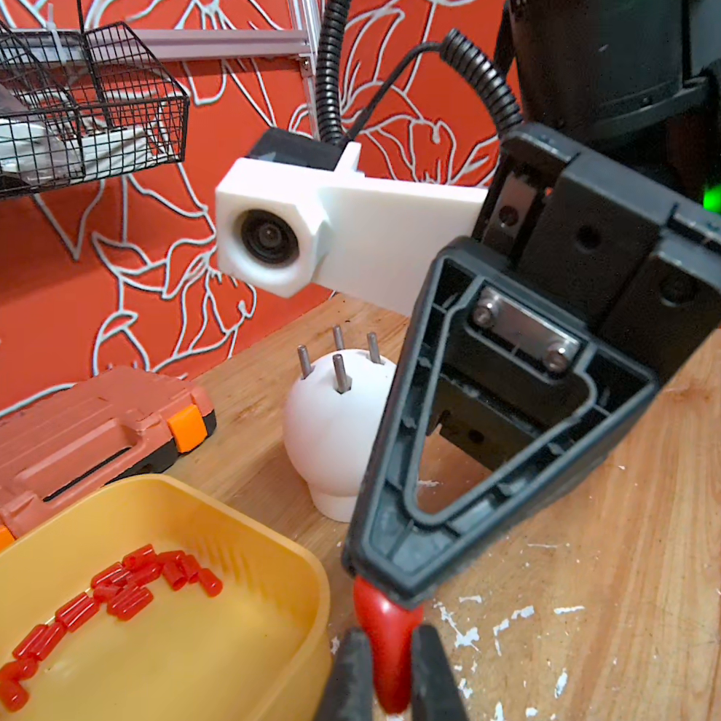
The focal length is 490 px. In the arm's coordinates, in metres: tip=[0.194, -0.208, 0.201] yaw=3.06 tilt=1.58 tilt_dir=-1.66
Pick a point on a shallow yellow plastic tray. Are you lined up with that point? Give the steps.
Shallow yellow plastic tray: at (172, 702)
Where the gripper would land if lowered vertically: (388, 651)
Gap right in the picture ≈ -0.164 m
Gap up in the picture ≈ 0.122 m, ignoring height (the point only appears below the landing spot because of the viewpoint)
Picture right, in the arm's axes = (cos(yaw), sin(yaw)) = (cos(3.06), sin(3.06)) = (-0.997, 0.082)
Picture up, in the arm's axes = (-sin(yaw), cos(yaw)) = (-0.082, -0.997)
Move = gap right * picture right + gap up * picture up = -0.164 * (-0.997, 0.082) + 0.122 * (-0.082, -0.997) = (0.154, -0.135) m
New position = tip + move = (0.194, -0.208) + (0.154, -0.135) = (0.348, -0.343) m
Distance to move = sqrt(0.154^2 + (-0.135)^2) = 0.205 m
Lined up (within 0.02 m)? 0.205 >= 0.02, so no
